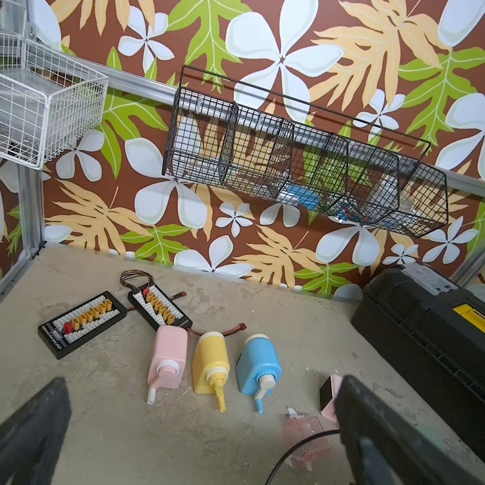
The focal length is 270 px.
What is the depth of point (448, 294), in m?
0.60
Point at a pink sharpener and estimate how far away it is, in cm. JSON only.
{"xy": [170, 346], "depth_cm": 44.2}
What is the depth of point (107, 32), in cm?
50.6
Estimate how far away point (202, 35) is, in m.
0.51
